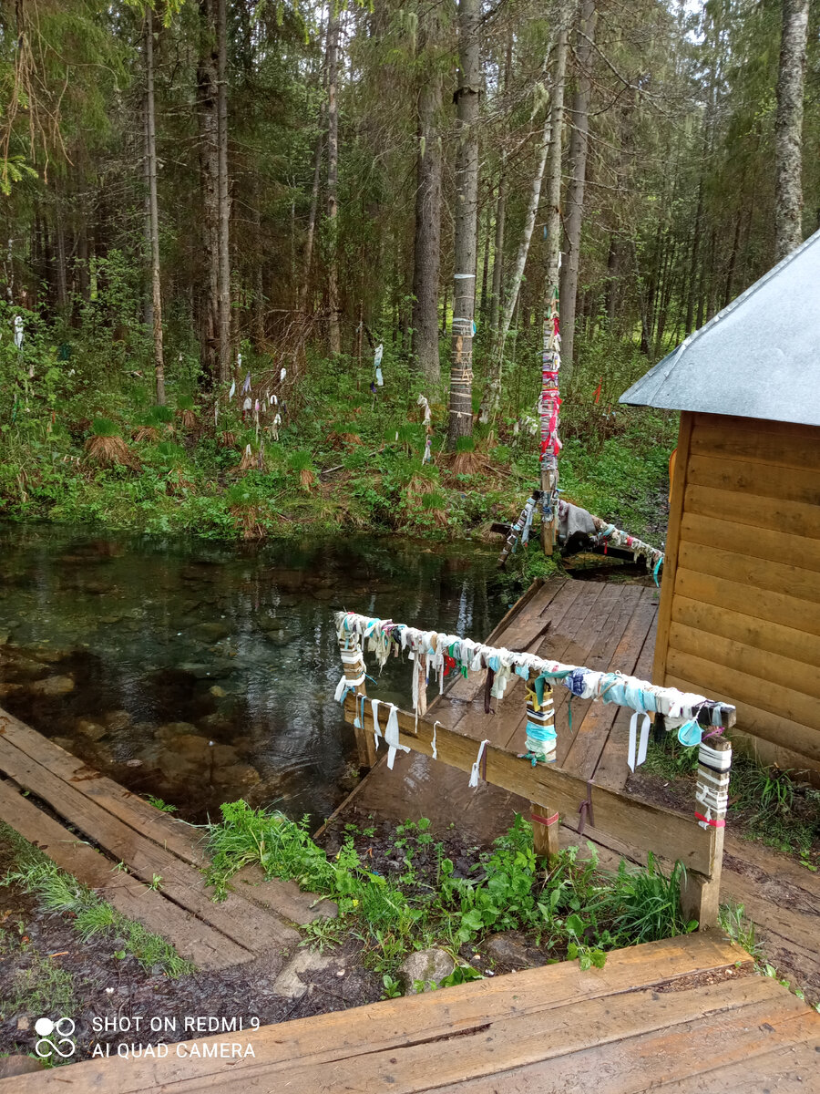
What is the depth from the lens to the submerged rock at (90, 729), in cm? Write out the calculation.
Opposite edges: (77, 722), (105, 735)
Physical span across the line of sight ≈ 26.2 cm
Apparent span = √((105 − 77)² + (735 − 722)²) = 31 px
Focal length ≈ 710 px
Distance = focal length × physical span ÷ apparent span = 710 × 26.2 ÷ 31 = 600.1 cm
